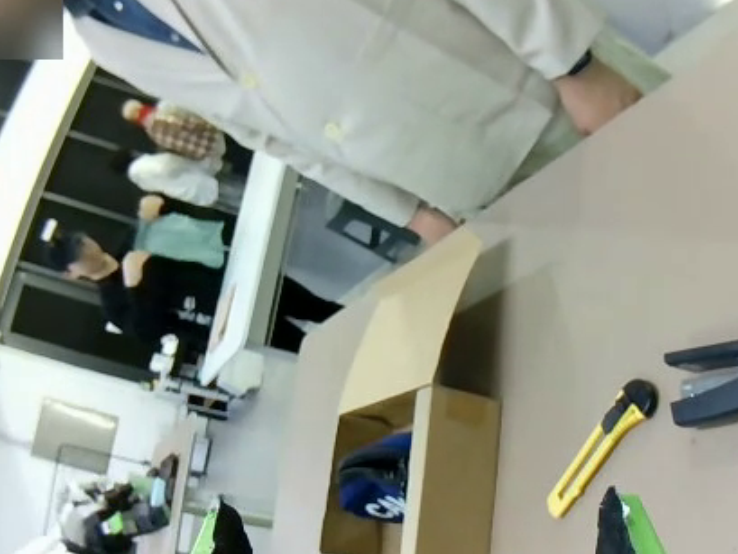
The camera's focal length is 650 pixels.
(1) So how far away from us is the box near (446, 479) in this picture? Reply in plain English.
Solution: Looking through the camera, the box near (446, 479) is about 61 cm away.
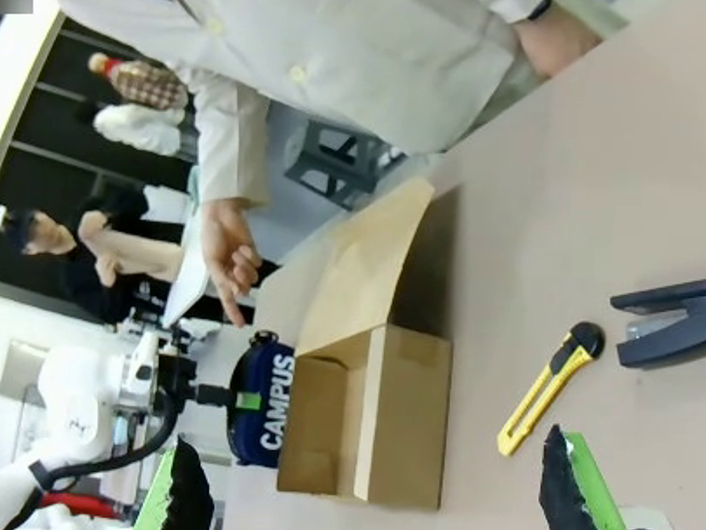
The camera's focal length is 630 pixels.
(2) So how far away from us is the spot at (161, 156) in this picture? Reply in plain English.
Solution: Looking through the camera, the spot at (161, 156) is about 660 cm away.
